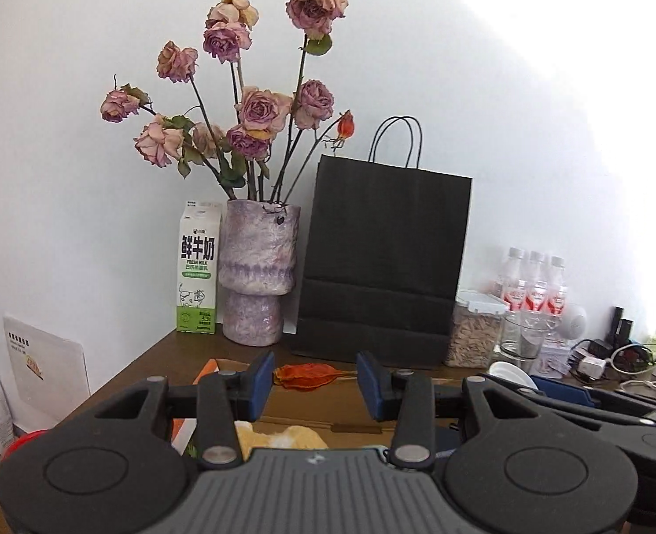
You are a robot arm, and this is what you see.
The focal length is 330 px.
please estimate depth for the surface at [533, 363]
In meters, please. 0.501 meters from the camera.
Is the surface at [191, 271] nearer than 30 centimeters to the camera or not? No.
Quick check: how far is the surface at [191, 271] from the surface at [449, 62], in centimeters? I get 65.5 centimeters.
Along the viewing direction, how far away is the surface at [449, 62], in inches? Around 21.9 inches.
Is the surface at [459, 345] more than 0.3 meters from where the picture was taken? Yes.
